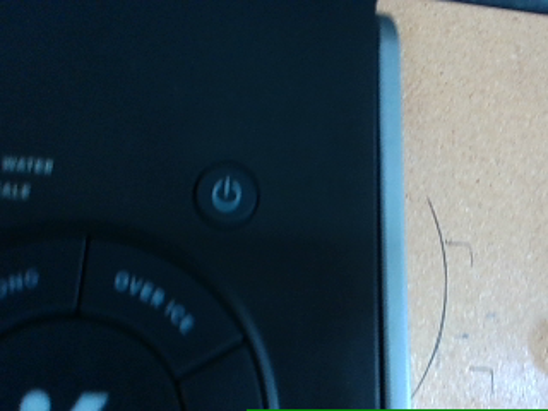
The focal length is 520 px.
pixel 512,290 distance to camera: 439 mm
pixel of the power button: 226,194
